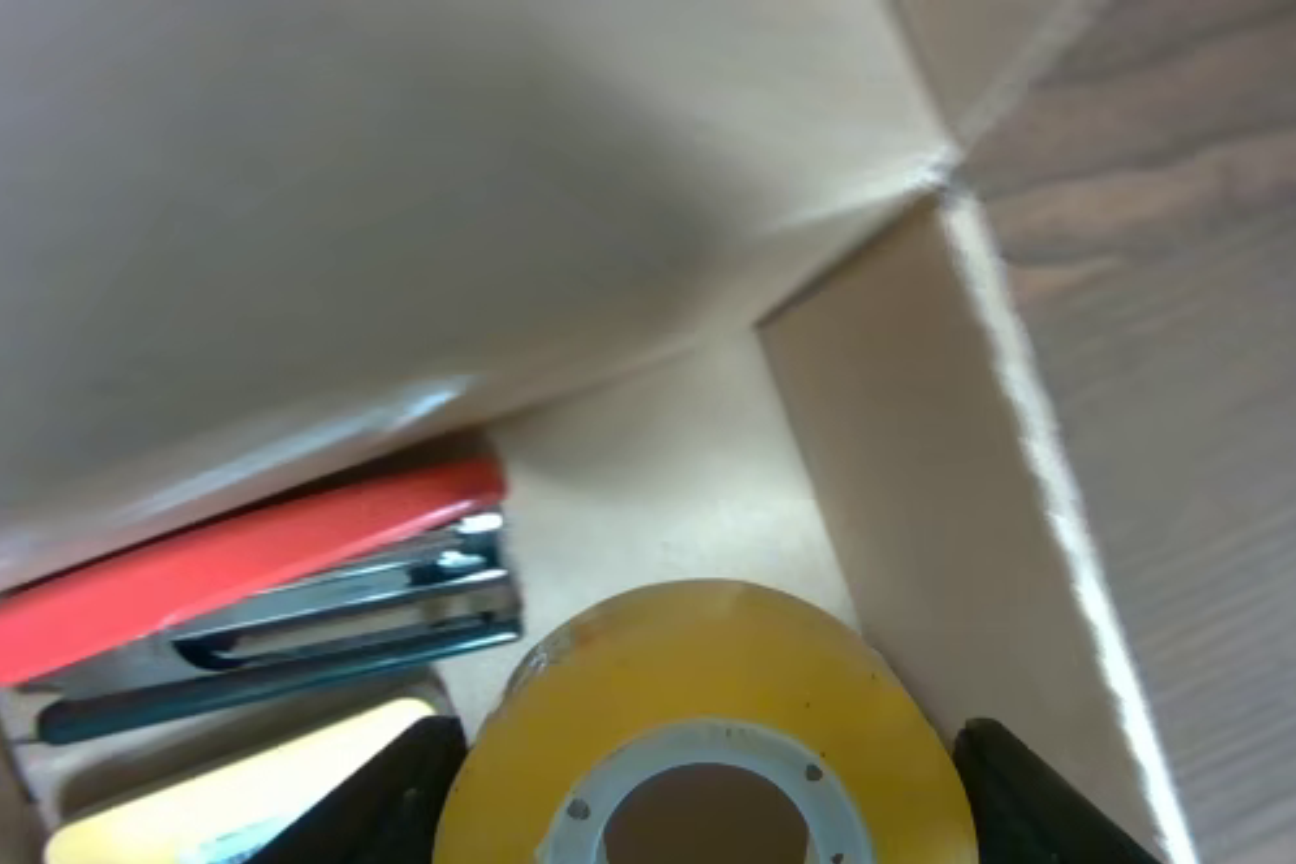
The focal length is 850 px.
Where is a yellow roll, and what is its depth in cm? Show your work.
Location: (690, 659)
Edge pixels: (467, 758), (948, 758)
Size in pixels = 948 - 467 = 481 px
Physical size ≈ 4.5 cm
Distance from the camera = focal length · physical size / size in pixels = 850 · 4.5 / 481 = 8.0 cm
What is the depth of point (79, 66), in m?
0.090
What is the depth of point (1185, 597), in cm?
22.3
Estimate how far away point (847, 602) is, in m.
0.203
